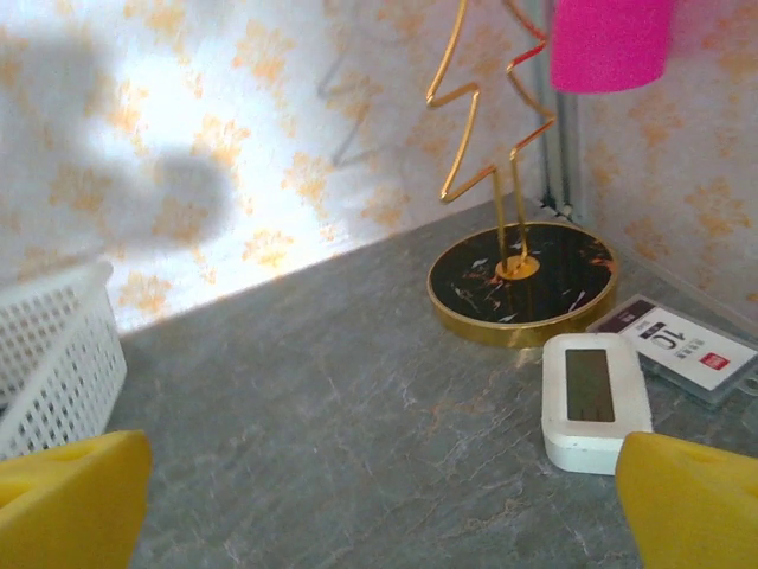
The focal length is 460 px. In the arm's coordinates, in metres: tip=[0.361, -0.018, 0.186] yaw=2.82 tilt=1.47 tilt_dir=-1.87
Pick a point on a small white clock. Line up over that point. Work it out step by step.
Small white clock: pixel (596, 401)
Going straight down, the gripper lands: below the image
Gap right in the image ≈ 0.082 m
Gap up in the image ≈ 0.124 m
Image right, in the arm's axes = (cos(yaw), sin(yaw)) = (cos(2.82), sin(2.82)) = (-0.949, 0.316)
Image up, in the arm's axes = (-sin(yaw), cos(yaw)) = (-0.316, -0.949)
Move = gap right × image right + gap up × image up = 0.082 × (-0.949, 0.316) + 0.124 × (-0.316, -0.949) = (-0.117, -0.092) m
New position = tip + move = (0.361, -0.018) + (-0.117, -0.092) = (0.244, -0.110) m
Length of the move = √((-0.117)² + (-0.092)²) = 0.149 m
Already lined up (within 0.02 m)? 0.149 ≥ 0.02, so no
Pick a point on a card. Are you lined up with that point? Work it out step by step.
Card: pixel (680, 344)
Going straight down, the gripper lands: below the image
Gap right in the image ≈ 0.150 m
Gap up in the image ≈ 0.167 m
Image right, in the arm's axes = (cos(yaw), sin(yaw)) = (cos(2.82), sin(2.82)) = (-0.949, 0.316)
Image up, in the arm's axes = (-sin(yaw), cos(yaw)) = (-0.316, -0.949)
Move = gap right × image right + gap up × image up = 0.150 × (-0.949, 0.316) + 0.167 × (-0.316, -0.949) = (-0.195, -0.111) m
New position = tip + move = (0.361, -0.018) + (-0.195, -0.111) = (0.166, -0.129) m
Length of the move = √((-0.195)² + (-0.111)²) = 0.224 m
Lined up (within 0.02 m)? 0.224 ≥ 0.02, so no
